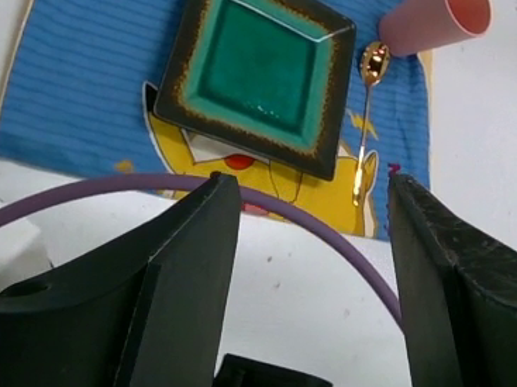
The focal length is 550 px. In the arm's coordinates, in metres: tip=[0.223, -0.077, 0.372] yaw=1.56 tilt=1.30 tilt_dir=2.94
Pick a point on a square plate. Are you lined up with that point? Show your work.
Square plate: at (258, 72)
Spot straight below the gripper: (57, 276)
Error right in the image: about 0.163 m
Error up in the image: about 0.217 m
Image right, in the arm's axes = (cos(yaw), sin(yaw)) = (cos(1.56), sin(1.56)) = (0.011, 1.000)
Image up, in the arm's axes = (-sin(yaw), cos(yaw)) = (-1.000, 0.011)
Move = error right * image right + error up * image up = 0.163 * (0.011, 1.000) + 0.217 * (-1.000, 0.011) = (-0.215, 0.165) m
New position = tip + move = (0.223, -0.077) + (-0.215, 0.165) = (0.008, 0.088) m
Length of the move = sqrt((-0.215)^2 + 0.165^2) = 0.271 m
Lined up (within 0.02 m)? 0.271 >= 0.02, so no
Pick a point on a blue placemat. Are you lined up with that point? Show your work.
Blue placemat: at (100, 24)
Spot straight below the gripper: (57, 276)
Error right in the image: about 0.001 m
Error up in the image: about 0.223 m
Image right, in the arm's axes = (cos(yaw), sin(yaw)) = (cos(1.56), sin(1.56)) = (0.011, 1.000)
Image up, in the arm's axes = (-sin(yaw), cos(yaw)) = (-1.000, 0.011)
Move = error right * image right + error up * image up = 0.001 * (0.011, 1.000) + 0.223 * (-1.000, 0.011) = (-0.223, 0.003) m
New position = tip + move = (0.223, -0.077) + (-0.223, 0.003) = (0.000, -0.074) m
Length of the move = sqrt((-0.223)^2 + 0.003^2) = 0.223 m
Lined up (within 0.02 m)? 0.223 >= 0.02, so no
